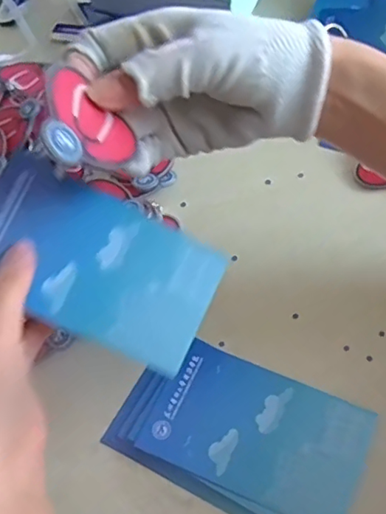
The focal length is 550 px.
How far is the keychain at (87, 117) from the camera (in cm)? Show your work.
Endpoints: (51, 67), (122, 164)
Actual size ≈ 5.6 cm
Size in pixels = √((122 − 51)² + (164 − 67)²) = 120 px
Depth = focal length × actual size ÷ size in pixels = 550 × 5.6 ÷ 120 = 25.7 cm
